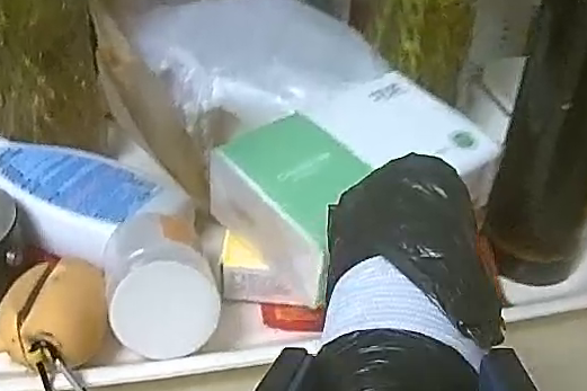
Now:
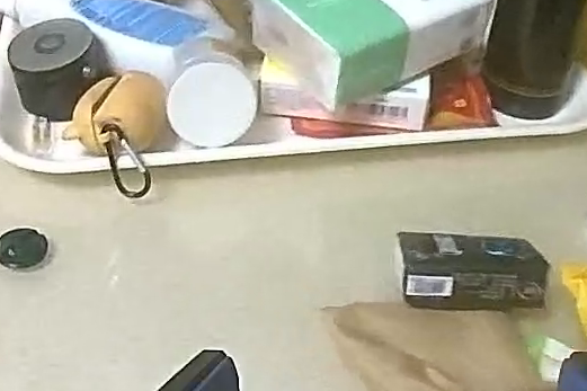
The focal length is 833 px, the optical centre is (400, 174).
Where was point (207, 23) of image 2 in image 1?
[155, 187]
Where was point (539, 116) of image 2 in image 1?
[550, 282]
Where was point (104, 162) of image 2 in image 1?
[36, 383]
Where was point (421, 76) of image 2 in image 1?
hidden
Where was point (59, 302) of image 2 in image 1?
out of view
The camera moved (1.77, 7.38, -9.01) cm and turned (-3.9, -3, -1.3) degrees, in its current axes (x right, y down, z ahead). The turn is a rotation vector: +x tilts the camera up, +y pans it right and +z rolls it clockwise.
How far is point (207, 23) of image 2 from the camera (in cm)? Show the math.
In image 1: (155, 187)
Lens distortion: too large to triangulate
Depth by eye ≈ 53.5 cm
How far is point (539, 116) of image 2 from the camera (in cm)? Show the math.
In image 1: (550, 282)
Lens distortion: small
Corrected for the turn = (550, 282) rotated by (3.9, 3, 1.3) degrees = (592, 229)
Shift in y = 229 - 116 = 113 px
Pixels from centre = 229 - 174 = 55 px
Depth = (focal length * move down - pixels from centre * move ahead) / shift = (833 * 7.38 - 55 * (-9.01)) / 113 = (6147.54 - (-495.55)) / 113 = 6643.09 / 113 = 58.8 cm
